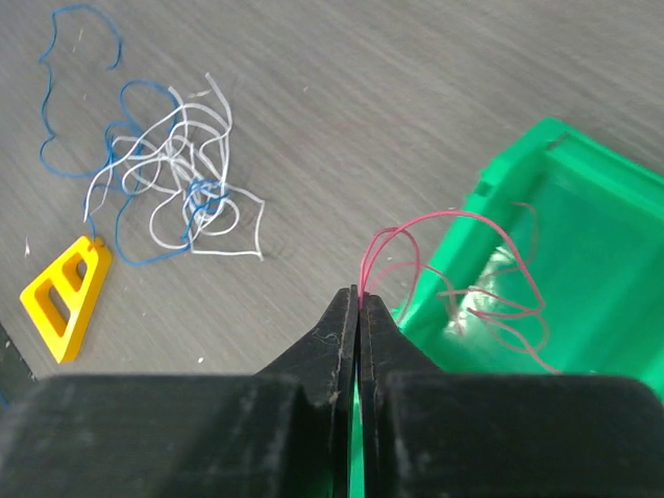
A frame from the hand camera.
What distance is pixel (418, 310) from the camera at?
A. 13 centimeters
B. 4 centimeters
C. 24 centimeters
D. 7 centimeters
C

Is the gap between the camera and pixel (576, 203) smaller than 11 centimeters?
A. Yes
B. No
B

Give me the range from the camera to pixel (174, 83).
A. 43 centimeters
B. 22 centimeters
A

